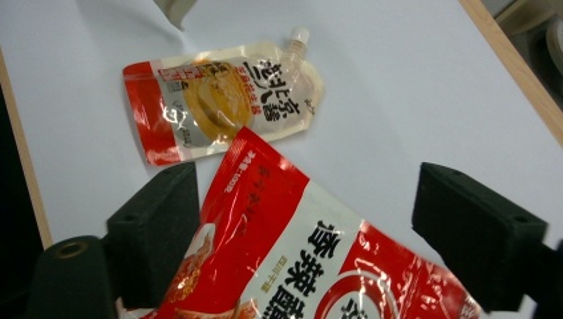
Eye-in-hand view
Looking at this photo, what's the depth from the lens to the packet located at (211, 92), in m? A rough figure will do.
About 0.22 meters.
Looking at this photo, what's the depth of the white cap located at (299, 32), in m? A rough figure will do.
About 0.26 meters.
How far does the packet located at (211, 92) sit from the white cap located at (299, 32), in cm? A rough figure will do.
About 11 centimeters.
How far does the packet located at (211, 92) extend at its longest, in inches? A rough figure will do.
About 6 inches.
